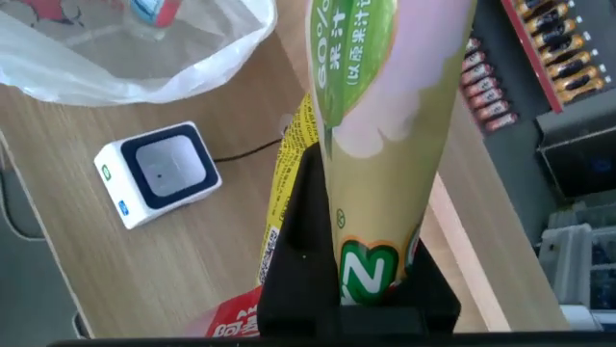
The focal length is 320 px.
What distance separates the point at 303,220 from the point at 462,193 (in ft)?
1.089

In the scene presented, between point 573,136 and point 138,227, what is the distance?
4.447m

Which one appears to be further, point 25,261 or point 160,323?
point 25,261

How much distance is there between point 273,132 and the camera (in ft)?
1.816

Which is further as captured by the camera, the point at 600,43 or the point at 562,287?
the point at 562,287

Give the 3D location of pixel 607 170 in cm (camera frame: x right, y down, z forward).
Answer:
(330.2, -1.5, 336.1)

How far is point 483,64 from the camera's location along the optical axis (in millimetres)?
1662

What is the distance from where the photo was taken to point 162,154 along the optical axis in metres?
0.368

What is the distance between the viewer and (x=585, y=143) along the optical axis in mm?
3388

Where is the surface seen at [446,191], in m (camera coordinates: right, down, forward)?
(0.154, 0.022, 0.340)

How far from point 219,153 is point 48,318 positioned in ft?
2.417

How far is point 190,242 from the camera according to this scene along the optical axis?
42.0 cm

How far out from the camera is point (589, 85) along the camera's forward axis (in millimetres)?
1438

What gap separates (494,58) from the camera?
1.702 metres

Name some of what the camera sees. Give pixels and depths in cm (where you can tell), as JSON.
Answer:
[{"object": "packet", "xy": [386, 125]}, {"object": "white barcode scanner", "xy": [158, 173], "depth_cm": 36.1}]

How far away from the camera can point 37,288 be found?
800 millimetres

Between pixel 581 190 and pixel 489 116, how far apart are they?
2.942 metres

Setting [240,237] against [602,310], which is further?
[602,310]
